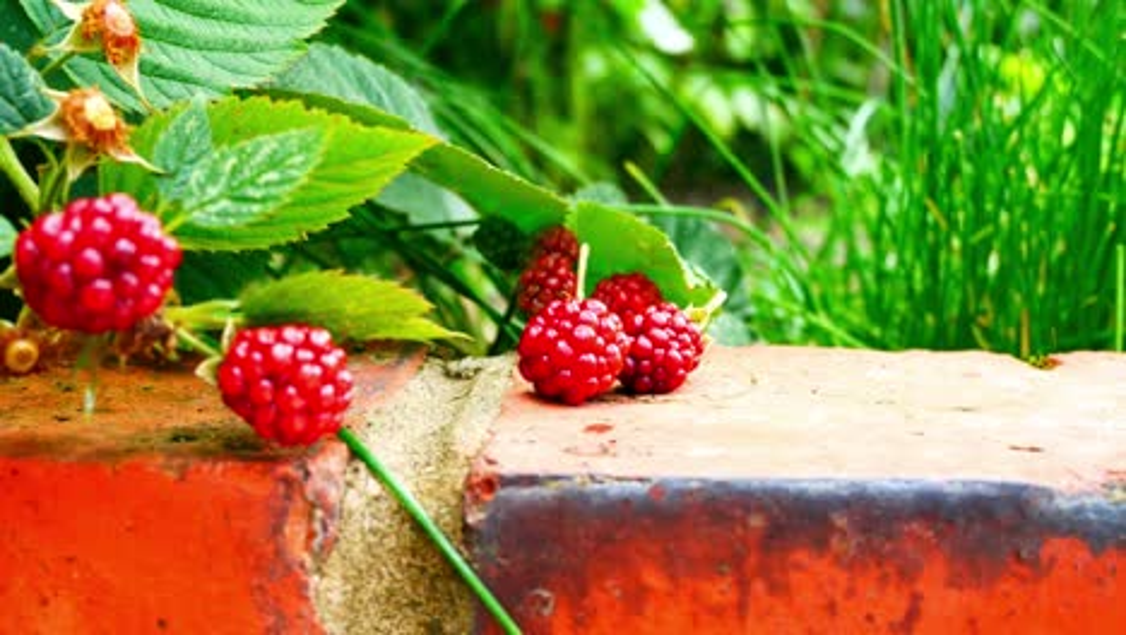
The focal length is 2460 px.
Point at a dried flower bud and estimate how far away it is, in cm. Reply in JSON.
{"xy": [95, 121], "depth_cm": 32.4}
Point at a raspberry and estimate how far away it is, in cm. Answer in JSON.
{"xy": [97, 265], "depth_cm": 30.3}
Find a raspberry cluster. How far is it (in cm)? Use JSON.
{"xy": [609, 342], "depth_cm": 36.6}
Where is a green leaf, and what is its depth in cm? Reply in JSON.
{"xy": [275, 138], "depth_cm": 32.6}
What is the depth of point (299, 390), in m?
0.318
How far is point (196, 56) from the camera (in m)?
0.377
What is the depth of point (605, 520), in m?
0.329
